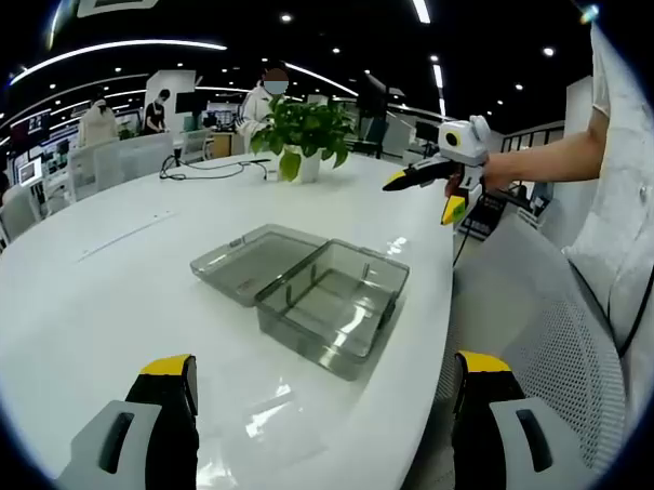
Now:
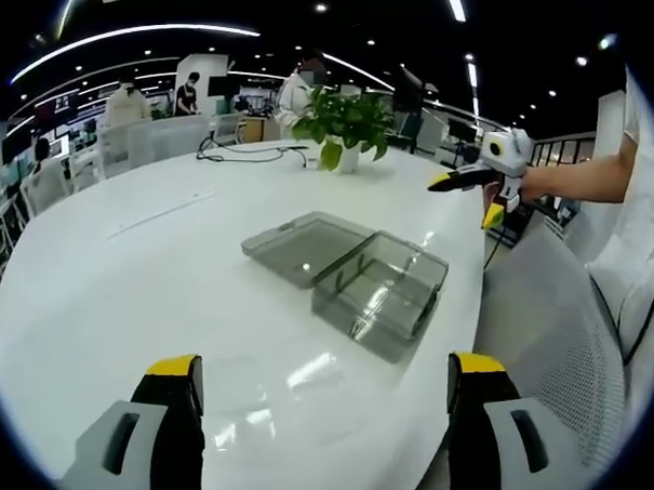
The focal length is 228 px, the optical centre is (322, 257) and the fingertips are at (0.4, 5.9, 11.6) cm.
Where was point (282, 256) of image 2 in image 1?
[231, 274]
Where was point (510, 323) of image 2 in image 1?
[484, 323]
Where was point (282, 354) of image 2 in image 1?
[233, 375]
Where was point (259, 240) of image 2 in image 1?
[210, 259]
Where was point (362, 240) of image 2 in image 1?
[314, 250]
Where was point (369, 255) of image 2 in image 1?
[322, 266]
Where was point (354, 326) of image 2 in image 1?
[304, 343]
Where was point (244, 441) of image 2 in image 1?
[206, 464]
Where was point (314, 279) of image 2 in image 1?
[256, 296]
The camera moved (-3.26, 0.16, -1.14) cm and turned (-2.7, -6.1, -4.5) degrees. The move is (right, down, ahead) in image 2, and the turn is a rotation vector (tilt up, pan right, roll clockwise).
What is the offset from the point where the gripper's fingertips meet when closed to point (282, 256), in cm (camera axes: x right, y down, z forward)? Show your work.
Match in image 1: (231, 274)
Lens distortion: too large to triangulate
Depth ≈ 27.8 cm
Right of the camera ≈ -5.0 cm
Down from the camera ≈ 0.0 cm
Offset = (right, down, depth) − fingertips = (-5.0, 0.0, 27.8) − (0.4, 5.9, 11.6) = (-5.4, -5.9, 16.2) cm
Between the fingers? no
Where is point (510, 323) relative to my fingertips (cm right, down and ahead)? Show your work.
Match in image 1: (484, 323)
Lens distortion: too large to triangulate
Depth ≈ 21.7 cm
Right of the camera ≈ 25.0 cm
Down from the camera ≈ 8.9 cm
Offset = (right, down, depth) − fingertips = (25.0, 8.9, 21.7) − (0.4, 5.9, 11.6) = (24.6, 3.0, 10.1) cm
Between the fingers? no
